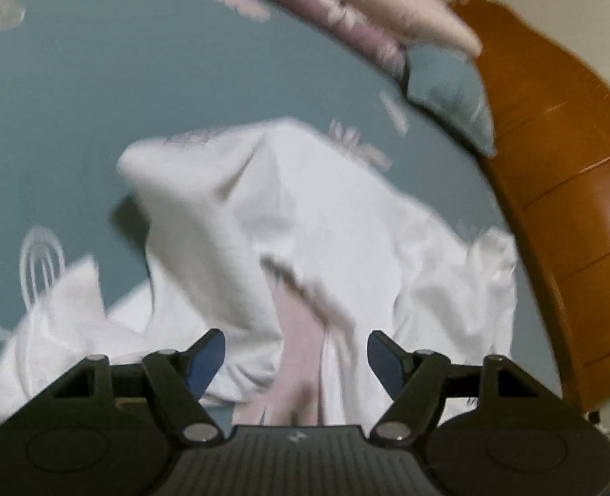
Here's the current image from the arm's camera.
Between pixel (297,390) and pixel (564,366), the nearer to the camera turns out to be pixel (297,390).
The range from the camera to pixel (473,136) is 33.5 inches.
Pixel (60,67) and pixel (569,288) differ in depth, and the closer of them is pixel (60,67).
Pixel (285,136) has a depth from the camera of 11.9 inches.
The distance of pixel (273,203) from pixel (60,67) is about 8.2 inches.
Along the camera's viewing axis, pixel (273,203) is 8.3 inches out.
